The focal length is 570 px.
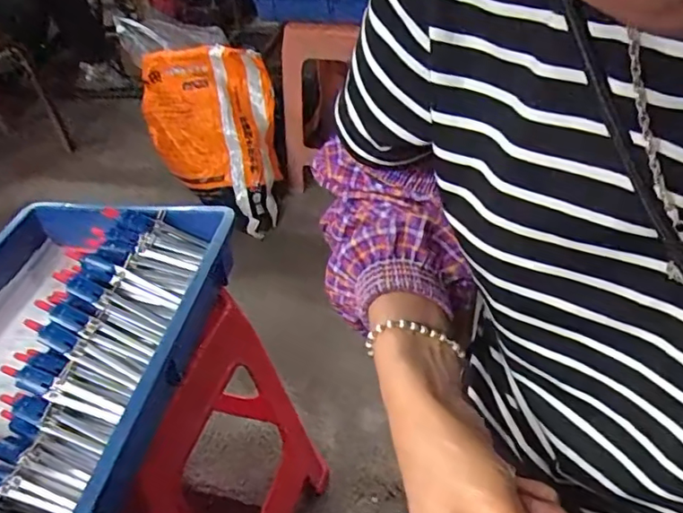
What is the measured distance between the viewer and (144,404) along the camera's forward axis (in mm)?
494

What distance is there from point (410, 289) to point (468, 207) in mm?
70

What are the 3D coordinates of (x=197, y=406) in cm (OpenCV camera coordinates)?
(-15.8, 16.5, 62.5)

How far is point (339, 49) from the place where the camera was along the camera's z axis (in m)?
1.418

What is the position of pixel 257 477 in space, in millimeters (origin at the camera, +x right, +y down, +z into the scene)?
(-156, 412, 1060)

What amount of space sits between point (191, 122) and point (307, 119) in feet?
1.147

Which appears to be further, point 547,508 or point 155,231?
point 155,231

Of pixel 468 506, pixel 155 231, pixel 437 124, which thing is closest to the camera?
pixel 468 506

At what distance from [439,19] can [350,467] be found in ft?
2.886

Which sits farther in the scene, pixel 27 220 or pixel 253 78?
pixel 253 78

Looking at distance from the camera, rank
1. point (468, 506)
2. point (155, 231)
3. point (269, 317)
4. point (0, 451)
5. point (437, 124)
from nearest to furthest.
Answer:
point (468, 506) < point (437, 124) < point (0, 451) < point (155, 231) < point (269, 317)

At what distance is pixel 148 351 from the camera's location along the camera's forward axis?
0.625 meters

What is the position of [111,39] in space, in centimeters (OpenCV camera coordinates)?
(-99.9, -94.0, 247.1)

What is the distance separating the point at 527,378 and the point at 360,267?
0.397 feet

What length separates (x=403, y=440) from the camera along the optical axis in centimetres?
27.6

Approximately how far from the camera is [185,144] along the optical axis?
1435 mm

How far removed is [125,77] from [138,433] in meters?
2.216

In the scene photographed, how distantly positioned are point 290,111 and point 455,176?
1.263 meters

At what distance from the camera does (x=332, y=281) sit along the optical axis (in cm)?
39.2

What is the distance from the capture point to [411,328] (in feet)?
1.065

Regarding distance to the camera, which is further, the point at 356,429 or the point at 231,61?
the point at 231,61

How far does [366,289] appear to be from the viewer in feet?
1.163

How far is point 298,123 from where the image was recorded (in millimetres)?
1541
